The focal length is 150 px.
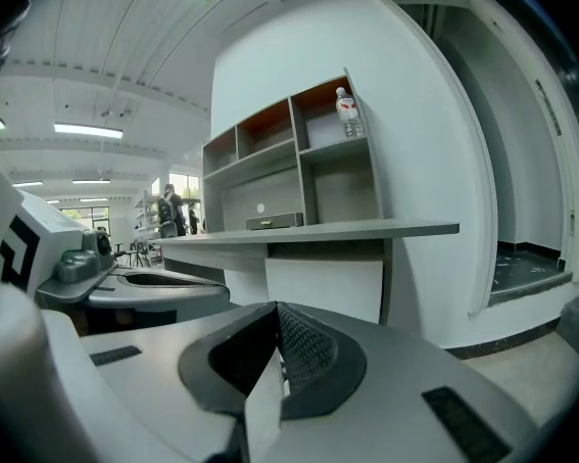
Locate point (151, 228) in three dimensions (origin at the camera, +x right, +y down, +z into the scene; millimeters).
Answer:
(-3696, -76, 3271)

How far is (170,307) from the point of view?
7.4 cm

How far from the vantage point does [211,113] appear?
0.914 metres

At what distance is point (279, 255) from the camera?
0.928 feet

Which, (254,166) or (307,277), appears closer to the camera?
(307,277)

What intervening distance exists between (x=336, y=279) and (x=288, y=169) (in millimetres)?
591

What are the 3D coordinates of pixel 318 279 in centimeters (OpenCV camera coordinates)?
(4.7, 7.8, 24.4)

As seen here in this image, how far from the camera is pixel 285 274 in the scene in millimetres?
271

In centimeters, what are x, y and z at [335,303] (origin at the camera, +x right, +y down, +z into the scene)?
(7.5, 11.6, 23.5)

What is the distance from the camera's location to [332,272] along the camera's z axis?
0.760ft

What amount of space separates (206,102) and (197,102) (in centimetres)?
15.3

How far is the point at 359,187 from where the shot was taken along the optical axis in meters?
0.557

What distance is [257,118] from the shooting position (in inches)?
24.72

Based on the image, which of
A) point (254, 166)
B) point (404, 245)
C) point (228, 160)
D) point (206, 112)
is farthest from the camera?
point (206, 112)

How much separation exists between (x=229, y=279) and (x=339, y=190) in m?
0.818

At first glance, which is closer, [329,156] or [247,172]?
[329,156]

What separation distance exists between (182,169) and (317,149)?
14.296ft

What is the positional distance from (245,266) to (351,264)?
8.68 inches

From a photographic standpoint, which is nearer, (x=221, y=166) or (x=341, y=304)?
(x=341, y=304)

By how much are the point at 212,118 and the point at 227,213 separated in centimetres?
75.2

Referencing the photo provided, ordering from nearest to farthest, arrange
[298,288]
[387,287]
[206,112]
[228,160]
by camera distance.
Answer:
1. [387,287]
2. [298,288]
3. [228,160]
4. [206,112]

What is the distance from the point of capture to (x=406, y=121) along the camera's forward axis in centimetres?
45.1

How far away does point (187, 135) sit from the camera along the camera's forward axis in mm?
2522
